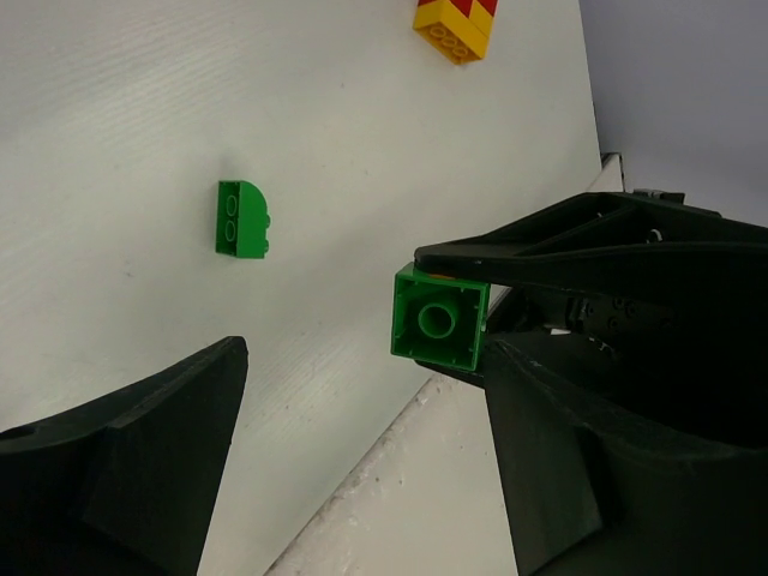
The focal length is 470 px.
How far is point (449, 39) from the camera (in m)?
0.399
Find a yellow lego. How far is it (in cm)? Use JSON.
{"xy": [447, 27], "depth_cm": 37.6}
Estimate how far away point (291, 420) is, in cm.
37.3
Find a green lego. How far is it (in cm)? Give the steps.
Location: (438, 321)
Edges: (394, 307), (484, 326)
Span in pixels = √((484 - 394)² + (326 - 307)²) = 92 px
Physical span ≈ 3.2 cm
Depth = focal length × physical span / span in pixels = 470 × 3.2 / 92 = 16.3 cm
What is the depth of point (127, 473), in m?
0.080
